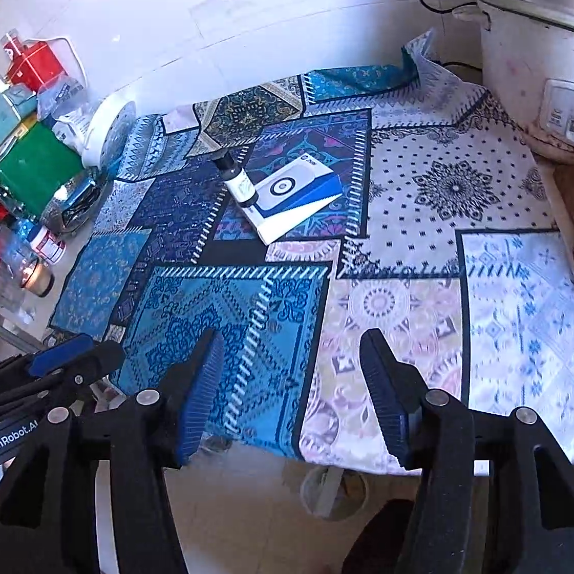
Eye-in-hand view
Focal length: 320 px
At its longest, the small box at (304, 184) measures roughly 11.1 centimeters.
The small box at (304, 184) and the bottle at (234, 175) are 8.1 centimeters apart.
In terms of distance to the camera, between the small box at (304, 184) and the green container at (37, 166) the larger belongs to the green container.
